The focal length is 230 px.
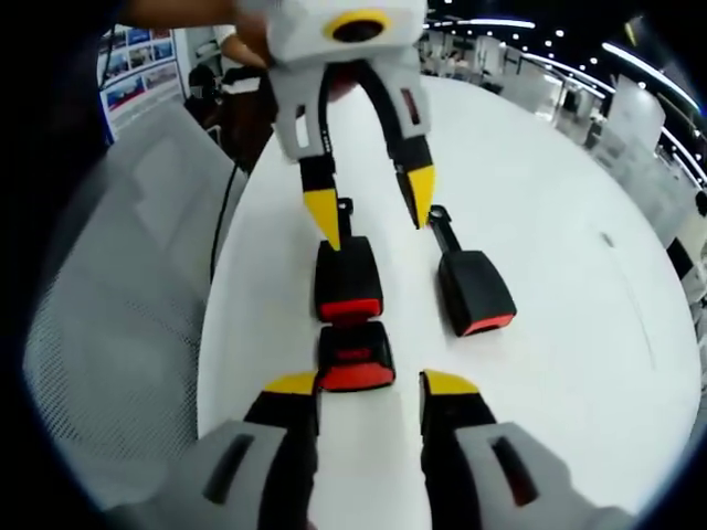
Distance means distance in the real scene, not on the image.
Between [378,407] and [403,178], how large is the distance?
160 millimetres

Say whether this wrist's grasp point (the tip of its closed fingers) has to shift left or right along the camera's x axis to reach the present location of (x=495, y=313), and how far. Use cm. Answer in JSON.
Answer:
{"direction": "right", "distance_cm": 9.6}

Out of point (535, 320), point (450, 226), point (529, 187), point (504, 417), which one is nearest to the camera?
point (504, 417)

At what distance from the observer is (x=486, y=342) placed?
170mm

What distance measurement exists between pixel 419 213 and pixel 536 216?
243 millimetres

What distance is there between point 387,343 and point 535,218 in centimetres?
28.7

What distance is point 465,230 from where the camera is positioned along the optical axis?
9.60 inches

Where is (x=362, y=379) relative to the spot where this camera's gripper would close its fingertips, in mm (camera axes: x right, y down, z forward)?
(-3, 8, 13)

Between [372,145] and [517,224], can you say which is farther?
[372,145]

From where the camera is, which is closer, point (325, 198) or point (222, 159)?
point (325, 198)

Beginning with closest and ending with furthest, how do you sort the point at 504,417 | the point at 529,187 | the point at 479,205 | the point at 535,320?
1. the point at 504,417
2. the point at 535,320
3. the point at 479,205
4. the point at 529,187

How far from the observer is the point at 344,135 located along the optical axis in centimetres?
40.0

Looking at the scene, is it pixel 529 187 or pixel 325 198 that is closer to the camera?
pixel 325 198

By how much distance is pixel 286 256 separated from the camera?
8.90 inches

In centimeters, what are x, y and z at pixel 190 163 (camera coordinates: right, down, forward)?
(-22.0, -13.8, 21.8)

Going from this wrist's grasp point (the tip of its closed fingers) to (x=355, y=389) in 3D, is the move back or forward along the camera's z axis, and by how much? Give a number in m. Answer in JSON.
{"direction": "forward", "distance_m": 0.020}

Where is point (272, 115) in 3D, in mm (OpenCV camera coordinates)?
(-55, -96, 113)

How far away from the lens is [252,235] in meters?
0.246

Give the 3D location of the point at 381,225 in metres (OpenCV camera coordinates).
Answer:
(0.022, -0.049, 0.248)

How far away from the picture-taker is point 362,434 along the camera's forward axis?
135 millimetres

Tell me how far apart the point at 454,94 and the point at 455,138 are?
2.082 feet

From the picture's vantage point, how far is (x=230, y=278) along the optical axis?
0.212 meters

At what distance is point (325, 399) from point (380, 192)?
238 millimetres

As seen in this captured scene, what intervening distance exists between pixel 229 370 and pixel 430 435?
164 mm

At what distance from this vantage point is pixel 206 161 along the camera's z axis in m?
0.246

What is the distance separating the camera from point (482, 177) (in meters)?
0.313

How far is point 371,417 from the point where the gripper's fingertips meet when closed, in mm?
46
